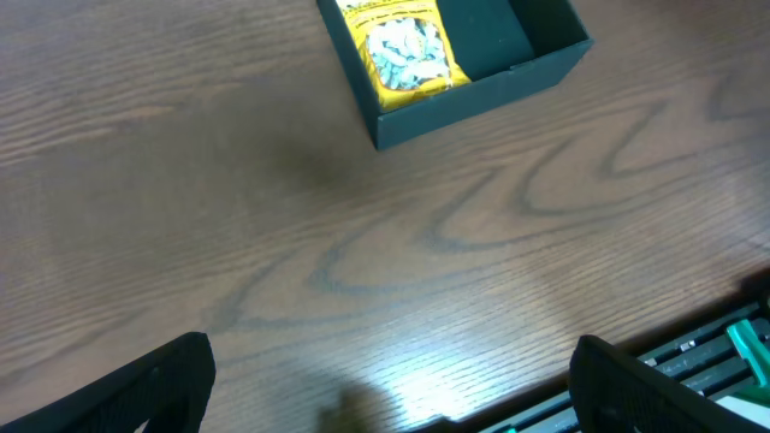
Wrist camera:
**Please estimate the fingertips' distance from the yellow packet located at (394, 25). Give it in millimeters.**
354 mm

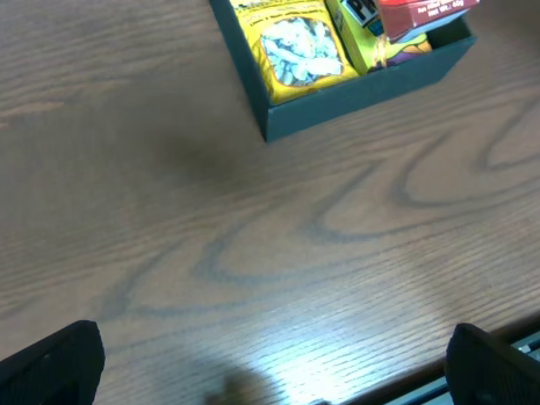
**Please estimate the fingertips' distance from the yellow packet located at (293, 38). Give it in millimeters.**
343 mm

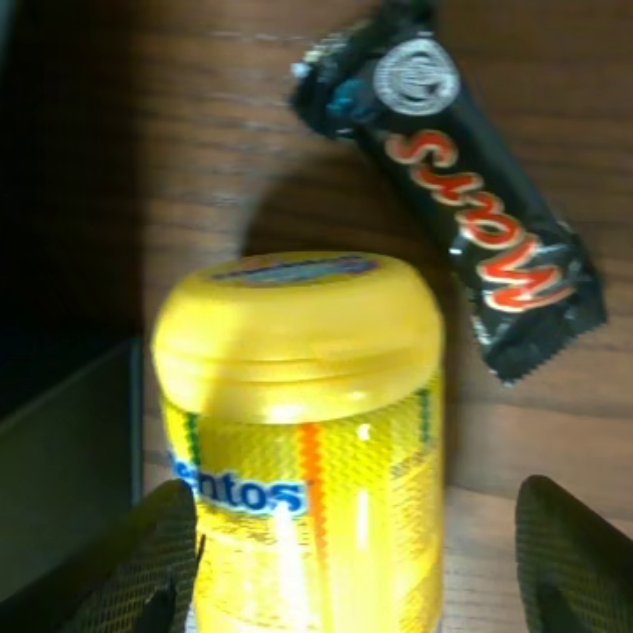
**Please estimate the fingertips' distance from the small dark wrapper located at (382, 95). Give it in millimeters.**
82 mm

